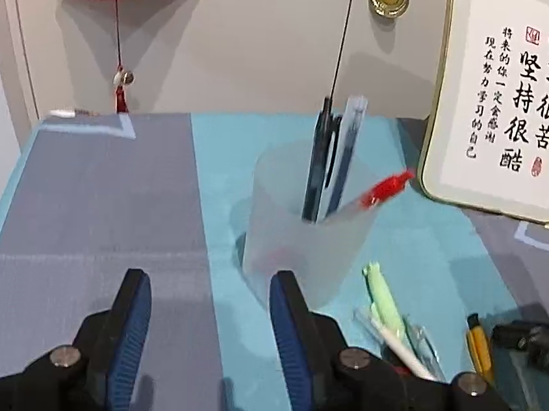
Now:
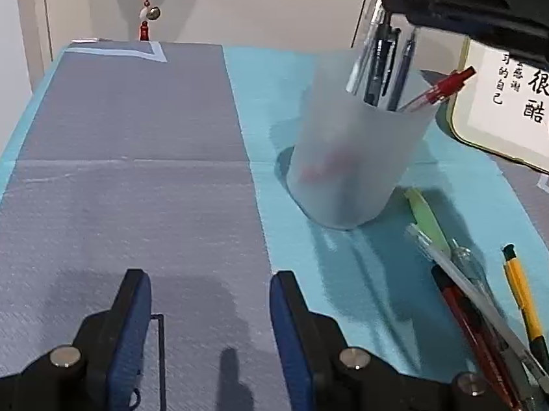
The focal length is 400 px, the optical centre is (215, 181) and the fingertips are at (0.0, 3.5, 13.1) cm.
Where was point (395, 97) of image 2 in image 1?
[336, 193]
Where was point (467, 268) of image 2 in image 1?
[419, 346]
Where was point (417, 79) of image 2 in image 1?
[364, 170]
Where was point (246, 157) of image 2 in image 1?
[204, 245]
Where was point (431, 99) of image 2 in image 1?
[366, 203]
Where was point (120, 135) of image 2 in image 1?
[87, 225]
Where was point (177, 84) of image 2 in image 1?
[144, 162]
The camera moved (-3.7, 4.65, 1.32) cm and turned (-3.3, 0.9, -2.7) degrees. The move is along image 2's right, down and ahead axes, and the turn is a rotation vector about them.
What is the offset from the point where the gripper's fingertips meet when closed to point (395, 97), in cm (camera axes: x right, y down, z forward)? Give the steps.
Match in image 1: (336, 193)
Lens distortion: too large to triangulate
Depth by eye ≈ 22.5 cm
Right of the camera ≈ 11.1 cm
Down from the camera ≈ -5.1 cm
Offset = (right, down, depth) − fingertips = (11.1, -5.1, 22.5) − (0.0, 3.5, 13.1) = (11.1, -8.6, 9.4) cm
Between the fingers? no
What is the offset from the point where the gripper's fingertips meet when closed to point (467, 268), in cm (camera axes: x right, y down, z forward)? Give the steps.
Match in image 1: (419, 346)
Lens distortion: too large to triangulate
Depth by eye ≈ 22.8 cm
Right of the camera ≈ 17.2 cm
Down from the camera ≈ 6.0 cm
Offset = (right, down, depth) − fingertips = (17.2, 6.0, 22.8) − (0.0, 3.5, 13.1) = (17.2, 2.5, 9.7) cm
Between the fingers? no
